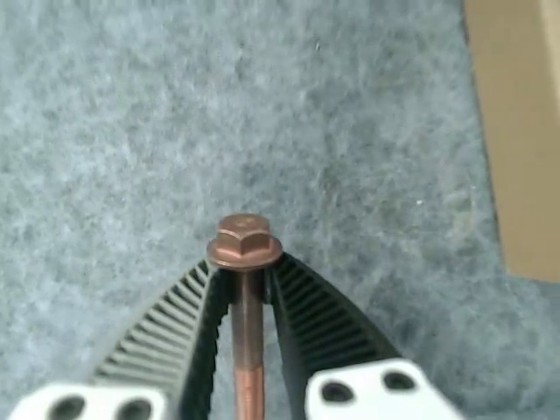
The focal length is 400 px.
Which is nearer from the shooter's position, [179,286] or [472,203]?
[179,286]

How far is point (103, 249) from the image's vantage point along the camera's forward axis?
134 millimetres

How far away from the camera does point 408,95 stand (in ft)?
0.463

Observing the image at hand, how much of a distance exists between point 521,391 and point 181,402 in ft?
0.444

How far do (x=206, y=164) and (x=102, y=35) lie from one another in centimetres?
5.3

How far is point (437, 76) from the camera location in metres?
0.141

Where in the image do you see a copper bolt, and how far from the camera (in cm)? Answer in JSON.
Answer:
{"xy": [245, 242], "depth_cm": 10.5}

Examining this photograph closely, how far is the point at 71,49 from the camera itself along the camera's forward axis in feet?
0.426

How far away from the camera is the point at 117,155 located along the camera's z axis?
0.133 metres

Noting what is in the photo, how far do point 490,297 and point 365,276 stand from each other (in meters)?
0.047

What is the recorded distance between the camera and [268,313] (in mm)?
138

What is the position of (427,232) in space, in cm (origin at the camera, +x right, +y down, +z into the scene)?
(5.5, 0.8, 14.3)

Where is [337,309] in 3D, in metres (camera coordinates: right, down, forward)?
(0.015, 0.024, 0.095)

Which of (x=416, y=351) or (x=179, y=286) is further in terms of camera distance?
(x=416, y=351)

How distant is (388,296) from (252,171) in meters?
0.066

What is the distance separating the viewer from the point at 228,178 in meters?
0.136

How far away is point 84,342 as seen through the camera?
5.33 inches
